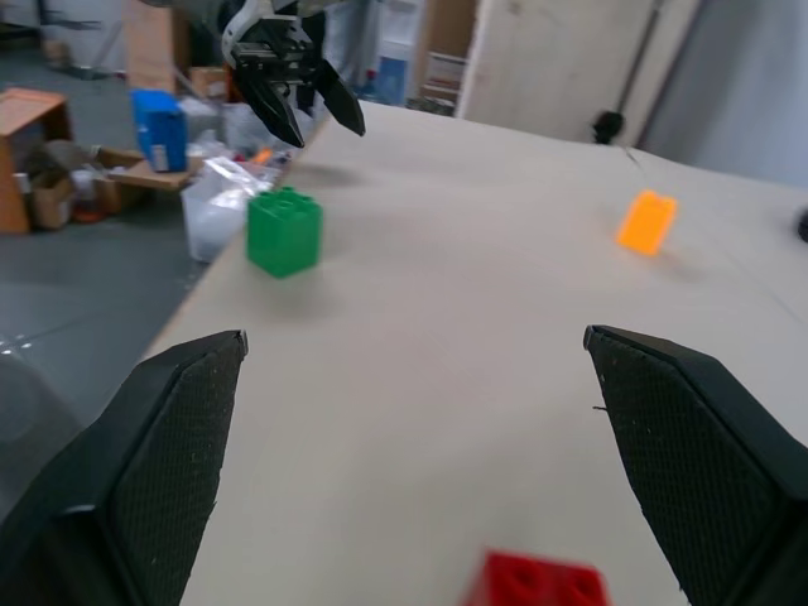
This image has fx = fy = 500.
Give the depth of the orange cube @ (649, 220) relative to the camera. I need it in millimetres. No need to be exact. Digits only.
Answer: 405
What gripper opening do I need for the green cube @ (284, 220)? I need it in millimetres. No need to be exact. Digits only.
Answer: 42
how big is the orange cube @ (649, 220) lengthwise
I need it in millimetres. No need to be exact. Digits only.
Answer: 46
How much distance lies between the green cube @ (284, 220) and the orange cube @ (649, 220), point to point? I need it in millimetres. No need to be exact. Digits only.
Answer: 299
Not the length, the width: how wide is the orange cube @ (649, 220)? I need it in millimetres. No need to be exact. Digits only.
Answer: 32
